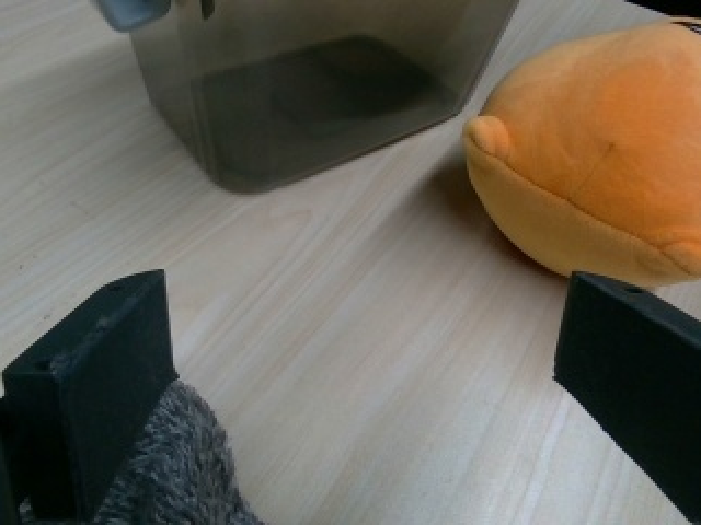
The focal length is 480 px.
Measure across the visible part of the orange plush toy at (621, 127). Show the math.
True size ≈ 11.1 cm
Opposite edges: (600, 36), (658, 286)
Apparent size = √((658 - 600)² + (286 - 36)²) = 257 px
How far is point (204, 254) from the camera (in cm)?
23.8
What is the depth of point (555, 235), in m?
0.209
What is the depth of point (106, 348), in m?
0.068
